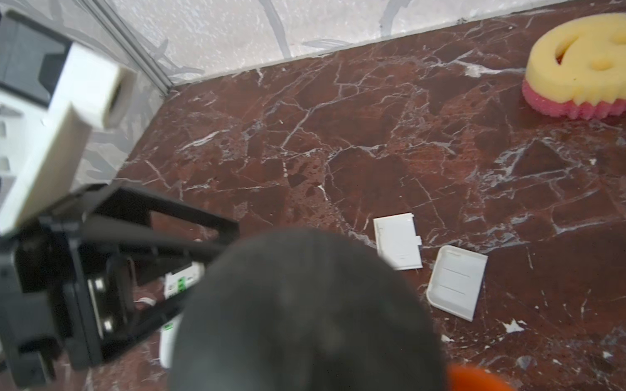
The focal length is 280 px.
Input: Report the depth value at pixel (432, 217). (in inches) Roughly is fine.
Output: 12 in
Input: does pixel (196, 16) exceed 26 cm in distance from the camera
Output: yes
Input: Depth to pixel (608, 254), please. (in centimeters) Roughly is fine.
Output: 24 cm
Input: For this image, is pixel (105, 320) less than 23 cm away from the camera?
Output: yes
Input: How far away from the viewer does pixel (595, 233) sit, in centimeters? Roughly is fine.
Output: 25 cm
